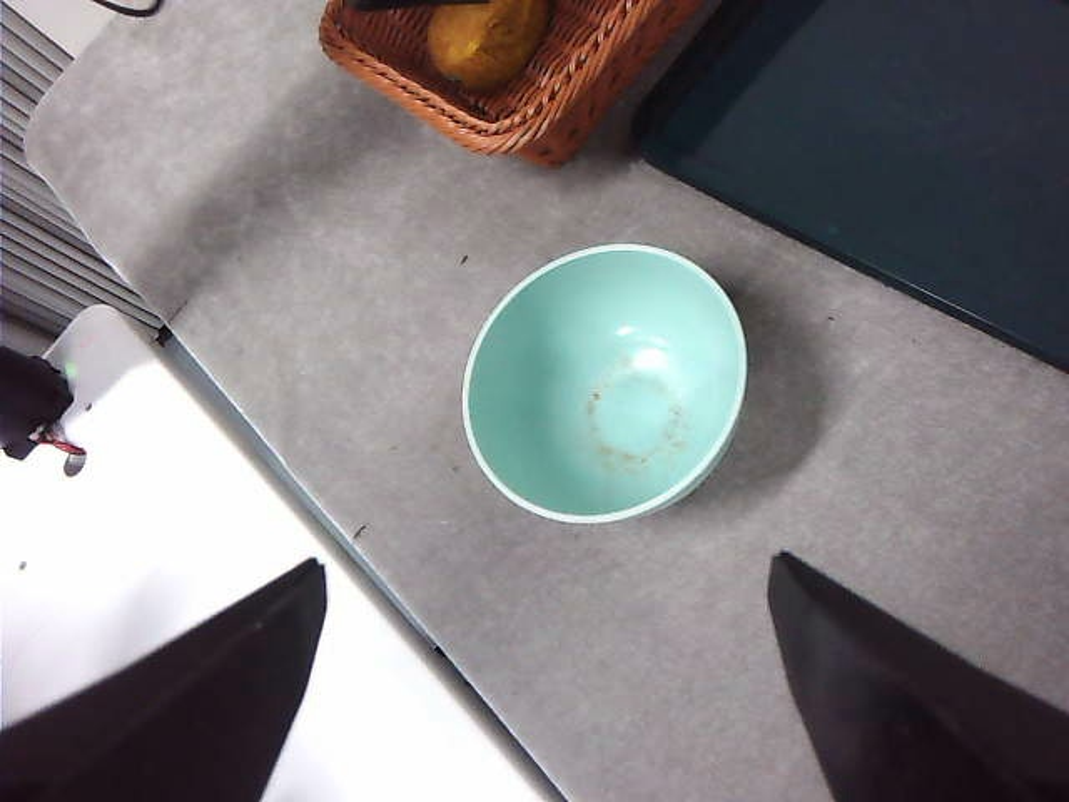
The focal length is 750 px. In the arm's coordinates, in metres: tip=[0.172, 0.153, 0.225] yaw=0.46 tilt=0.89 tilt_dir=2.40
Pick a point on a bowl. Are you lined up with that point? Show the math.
Bowl: at (602, 385)
Where the gripper would land if lowered vertically: (759, 680)
Offset right in the picture: about -0.057 m
Offset up in the picture: about 0.133 m
Picture right, in the arm's axes = (cos(yaw), sin(yaw)) = (cos(0.46), sin(0.46)) = (0.896, 0.444)
Picture up, in the arm's axes = (-sin(yaw), cos(yaw)) = (-0.444, 0.896)
Move = offset right * picture right + offset up * picture up = -0.057 * (0.896, 0.444) + 0.133 * (-0.444, 0.896) = (-0.110, 0.094) m
New position = tip + move = (0.172, 0.153) + (-0.110, 0.094) = (0.062, 0.247) m
Distance to move = sqrt((-0.110)^2 + 0.094^2) = 0.145 m
Lined up (within 0.02 m)? 0.145 >= 0.02, so no
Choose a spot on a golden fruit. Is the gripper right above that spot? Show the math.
Golden fruit: at (486, 37)
Where the gripper would land if lowered vertically: (759, 680)
Offset right in the picture: about -0.100 m
Offset up in the picture: about 0.329 m
Picture right, in the arm's axes = (cos(yaw), sin(yaw)) = (cos(0.46), sin(0.46)) = (0.896, 0.444)
Picture up, in the arm's axes = (-sin(yaw), cos(yaw)) = (-0.444, 0.896)
Move = offset right * picture right + offset up * picture up = -0.100 * (0.896, 0.444) + 0.329 * (-0.444, 0.896) = (-0.236, 0.250) m
New position = tip + move = (0.172, 0.153) + (-0.236, 0.250) = (-0.064, 0.403) m
Distance to move = sqrt((-0.236)^2 + 0.250^2) = 0.344 m
Lined up (within 0.02 m)? 0.344 >= 0.02, so no
